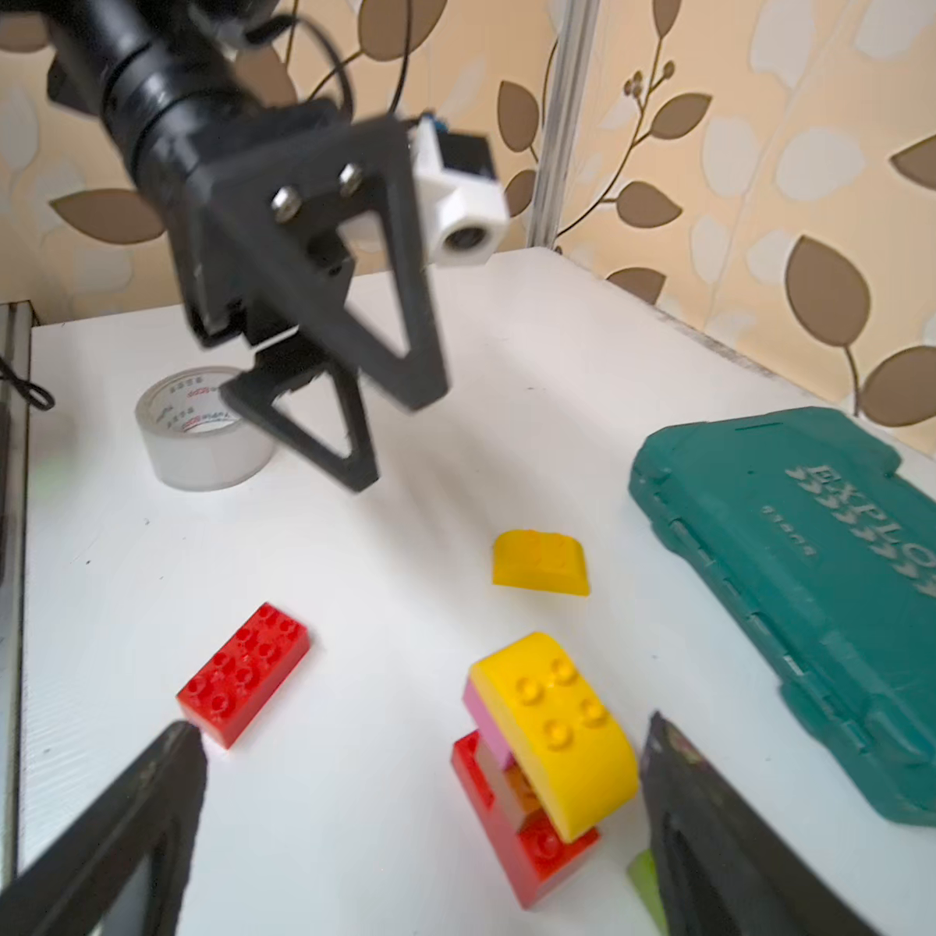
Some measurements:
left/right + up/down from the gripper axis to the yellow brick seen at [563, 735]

Move 4.8 cm to the right and 7.4 cm down.

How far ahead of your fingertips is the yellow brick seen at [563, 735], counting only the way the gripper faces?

6.1 cm forward.

